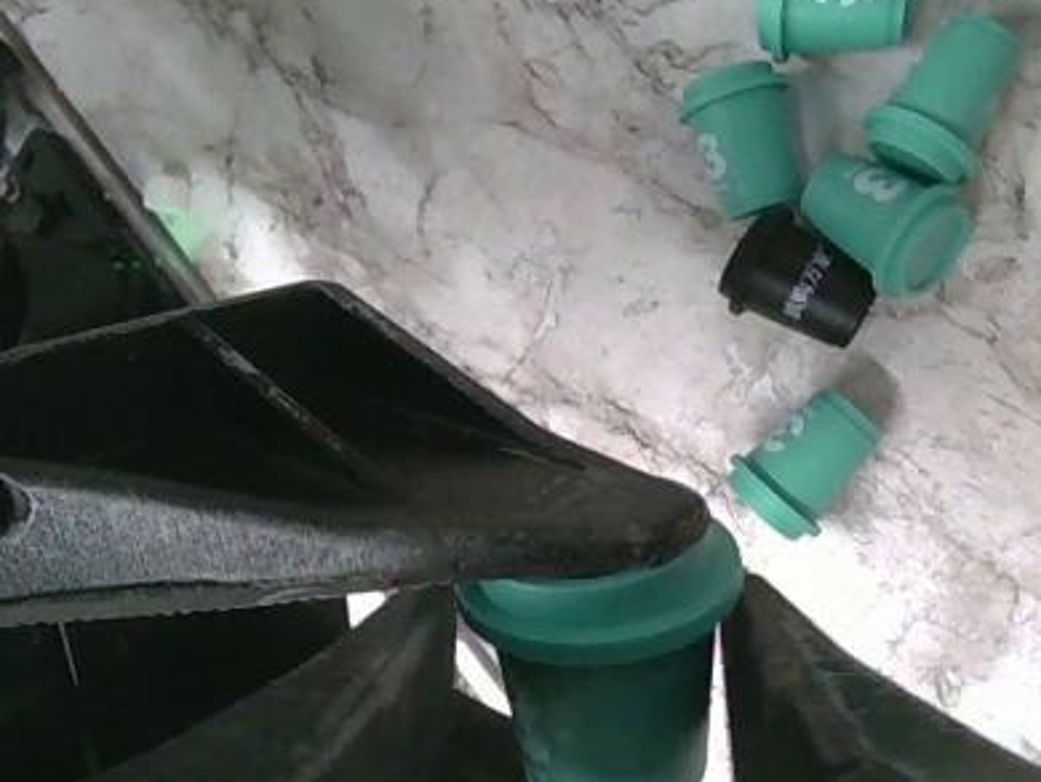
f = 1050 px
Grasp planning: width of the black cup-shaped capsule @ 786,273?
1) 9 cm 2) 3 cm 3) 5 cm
2
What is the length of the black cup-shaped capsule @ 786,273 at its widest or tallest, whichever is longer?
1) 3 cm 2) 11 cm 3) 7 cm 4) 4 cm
4
